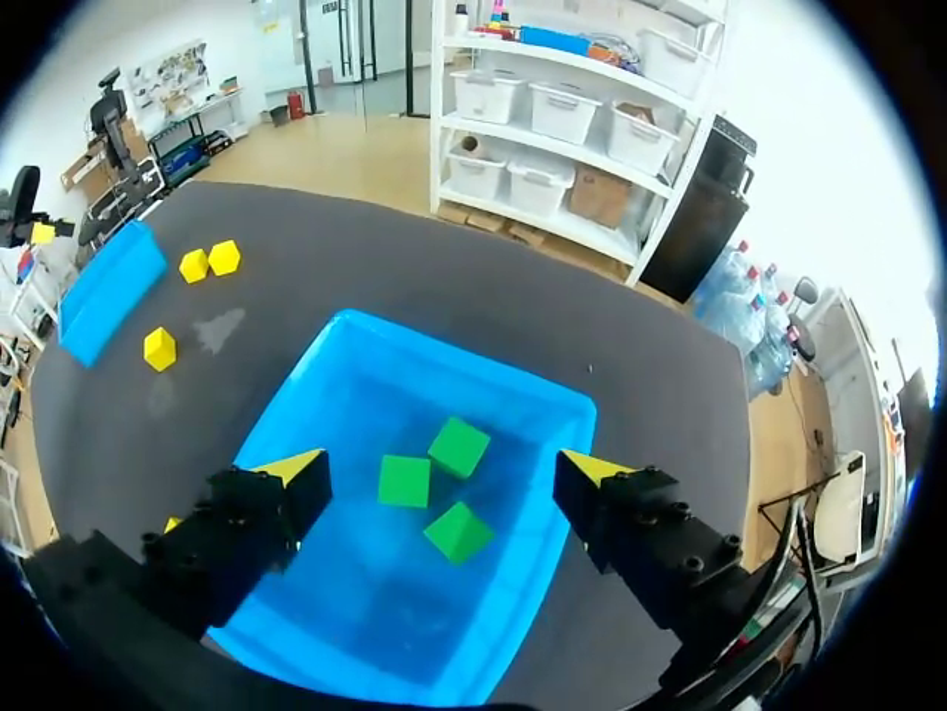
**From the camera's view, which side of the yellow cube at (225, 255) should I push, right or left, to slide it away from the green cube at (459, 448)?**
right

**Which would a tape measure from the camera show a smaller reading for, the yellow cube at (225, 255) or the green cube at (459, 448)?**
the green cube

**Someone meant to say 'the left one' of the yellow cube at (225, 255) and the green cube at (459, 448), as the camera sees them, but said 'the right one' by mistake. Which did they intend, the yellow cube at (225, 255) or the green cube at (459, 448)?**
the yellow cube

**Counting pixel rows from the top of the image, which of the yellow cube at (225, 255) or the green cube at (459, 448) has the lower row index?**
the yellow cube

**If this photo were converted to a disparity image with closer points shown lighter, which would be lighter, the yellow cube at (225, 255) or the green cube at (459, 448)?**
the green cube

